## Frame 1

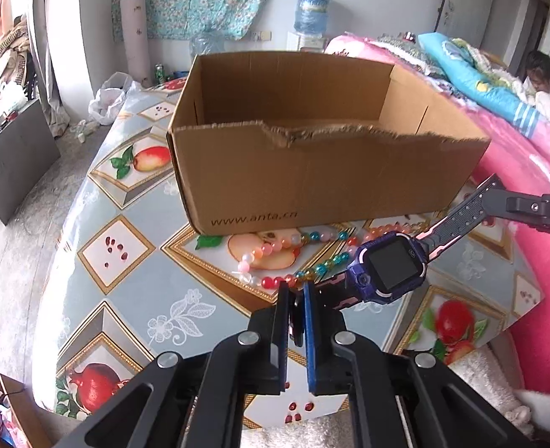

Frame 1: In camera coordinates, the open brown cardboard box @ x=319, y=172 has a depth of 19.5 centimetres.
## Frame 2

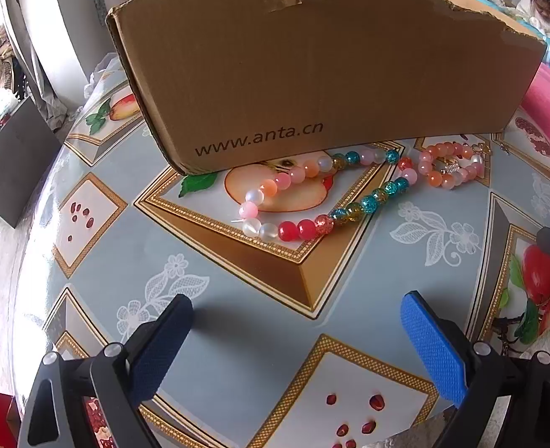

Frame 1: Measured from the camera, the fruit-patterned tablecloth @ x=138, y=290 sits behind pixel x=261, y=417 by 5.4 centimetres.
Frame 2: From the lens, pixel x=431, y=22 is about 8.4 centimetres away.
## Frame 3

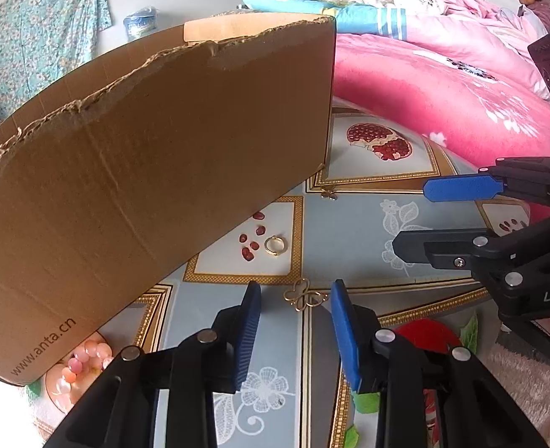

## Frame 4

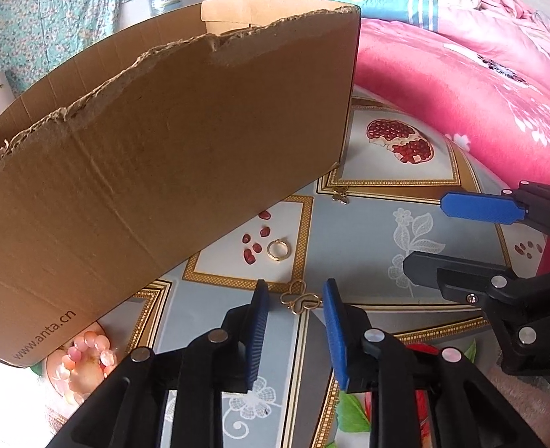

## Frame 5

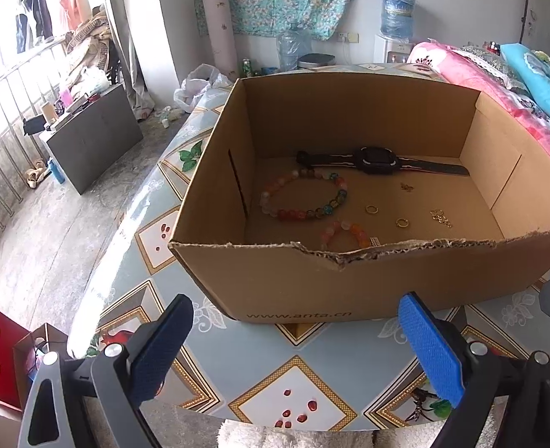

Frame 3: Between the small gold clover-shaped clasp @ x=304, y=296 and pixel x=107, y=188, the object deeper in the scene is the small gold clover-shaped clasp @ x=304, y=296.
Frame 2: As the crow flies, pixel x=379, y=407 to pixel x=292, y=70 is 16.1 centimetres.
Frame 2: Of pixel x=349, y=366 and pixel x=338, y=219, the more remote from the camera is pixel x=338, y=219.
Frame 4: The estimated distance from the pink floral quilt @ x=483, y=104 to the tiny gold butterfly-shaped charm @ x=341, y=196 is 23.1 centimetres.
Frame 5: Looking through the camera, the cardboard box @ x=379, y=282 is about 12.8 centimetres away.
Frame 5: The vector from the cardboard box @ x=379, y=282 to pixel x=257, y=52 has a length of 223.5 centimetres.
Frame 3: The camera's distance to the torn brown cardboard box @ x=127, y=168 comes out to 9.1 centimetres.
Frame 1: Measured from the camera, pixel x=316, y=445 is 14.1 centimetres away.
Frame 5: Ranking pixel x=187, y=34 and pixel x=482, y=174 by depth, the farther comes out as pixel x=187, y=34.
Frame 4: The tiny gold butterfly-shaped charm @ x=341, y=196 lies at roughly 16.5 centimetres from the camera.
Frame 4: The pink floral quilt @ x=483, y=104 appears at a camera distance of 20.1 centimetres.
